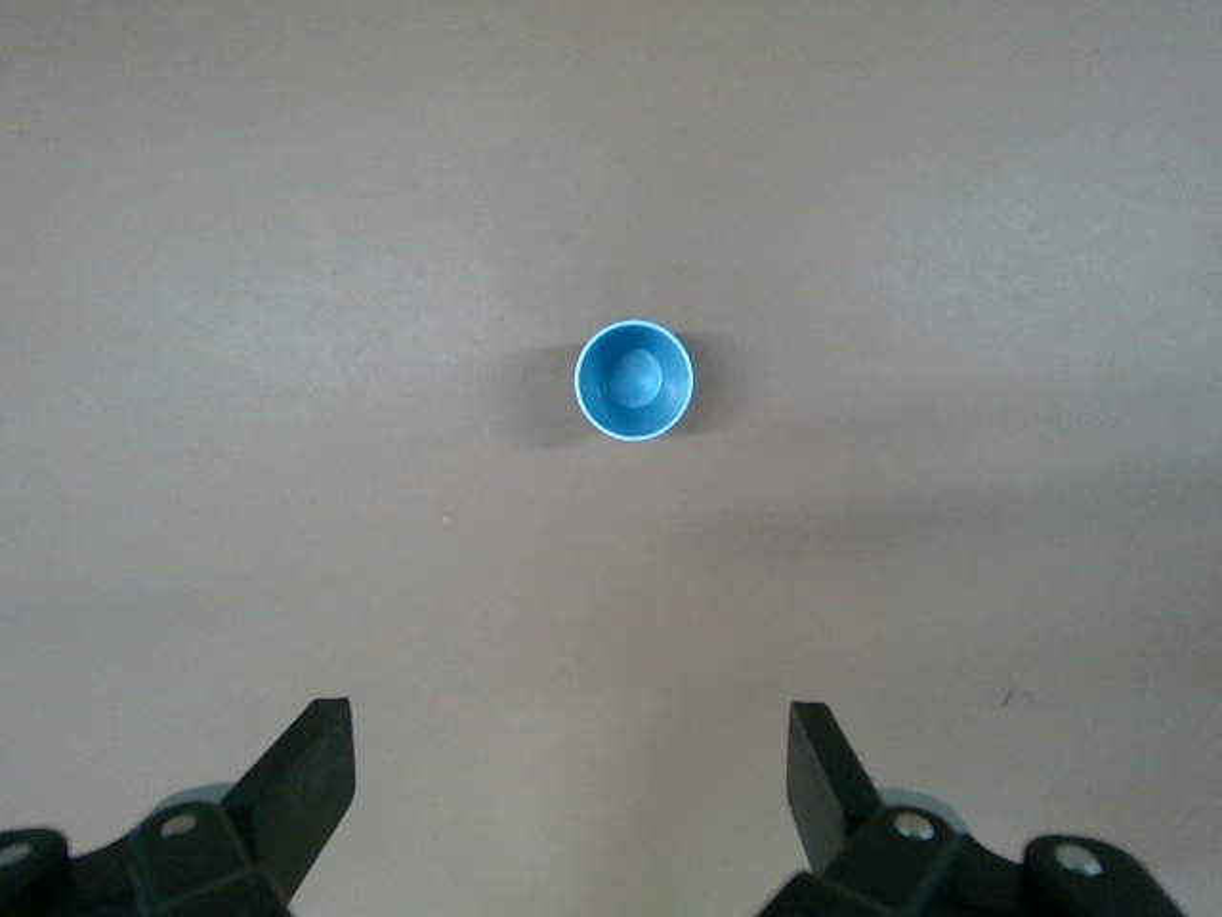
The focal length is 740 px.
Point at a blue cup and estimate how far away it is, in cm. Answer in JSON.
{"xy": [634, 381], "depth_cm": 56.5}
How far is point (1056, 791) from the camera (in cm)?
63.5
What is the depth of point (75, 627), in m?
0.609
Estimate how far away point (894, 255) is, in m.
0.574
